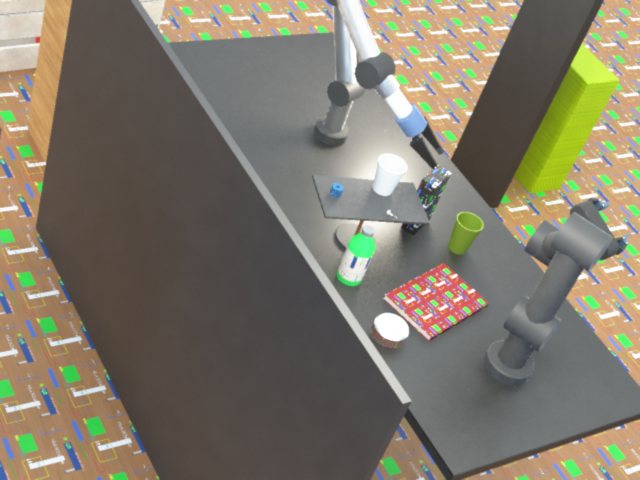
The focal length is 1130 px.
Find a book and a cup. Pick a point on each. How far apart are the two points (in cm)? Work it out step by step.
Book: pixel (436, 301), depth ≈ 279.1 cm
Cup: pixel (464, 232), depth ≈ 291.4 cm
Offset across the image ≈ 19.1 cm
Depth offset = 291.4 − 279.1 = 12.3 cm
Total distance = √(offset across the image² + depth offset²) = √(19.1² + 12.3²) = 22.7 cm
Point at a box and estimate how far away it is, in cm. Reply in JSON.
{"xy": [429, 194], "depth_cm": 288.8}
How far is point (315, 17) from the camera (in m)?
5.05
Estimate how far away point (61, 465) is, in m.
2.99
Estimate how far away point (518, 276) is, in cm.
297.8
